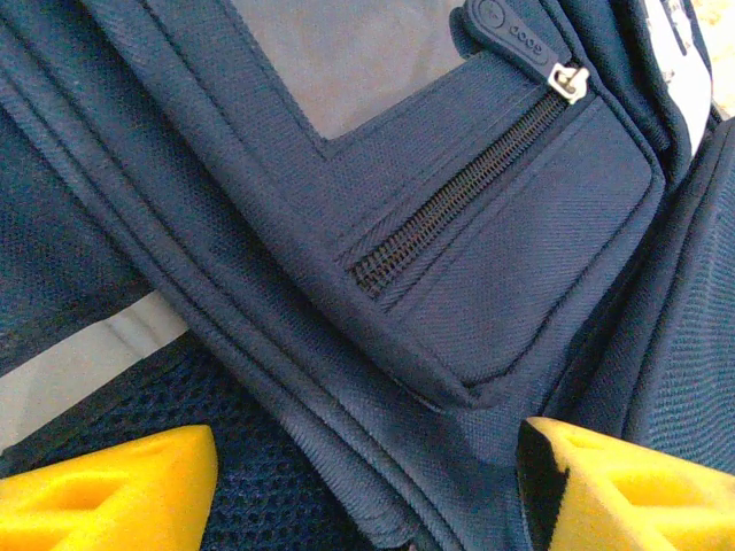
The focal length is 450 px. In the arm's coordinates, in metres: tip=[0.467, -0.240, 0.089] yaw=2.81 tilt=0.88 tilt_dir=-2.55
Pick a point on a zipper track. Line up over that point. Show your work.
Zipper track: pixel (373, 272)
Spot straight below the gripper: (367, 443)
Offset right in the image ≈ -0.004 m
Offset up in the image ≈ 0.035 m
Image right, in the arm's axes = (cos(yaw), sin(yaw)) = (cos(2.81), sin(2.81)) = (-0.946, 0.326)
Image up, in the arm's axes = (-sin(yaw), cos(yaw)) = (-0.326, -0.946)
Move = offset right × image right + offset up × image up = -0.004 × (-0.946, 0.326) + 0.035 × (-0.326, -0.946) = (-0.008, -0.034) m
Target = tip + move = (0.467, -0.240) + (-0.008, -0.034) = (0.459, -0.274) m
Distance to move = √((-0.008)² + (-0.034)²) = 0.035 m
Lined up before moving (within 0.02 m)? 0.035 ≥ 0.02, so no
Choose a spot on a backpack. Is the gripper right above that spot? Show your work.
Backpack: pixel (542, 243)
Spot straight below the gripper: (367, 443)
Offset right in the image ≈ 0.047 m
Offset up in the image ≈ 0.048 m
Image right, in the arm's axes = (cos(yaw), sin(yaw)) = (cos(2.81), sin(2.81)) = (-0.946, 0.326)
Image up, in the arm's axes = (-sin(yaw), cos(yaw)) = (-0.326, -0.946)
Move = offset right × image right + offset up × image up = 0.047 × (-0.946, 0.326) + 0.048 × (-0.326, -0.946) = (-0.060, -0.030) m
Target = tip + move = (0.467, -0.240) + (-0.060, -0.030) = (0.407, -0.270) m
Distance to move = √((-0.060)² + (-0.030)²) = 0.067 m
Lined up (within 0.02 m)? 0.067 ≥ 0.02, so no
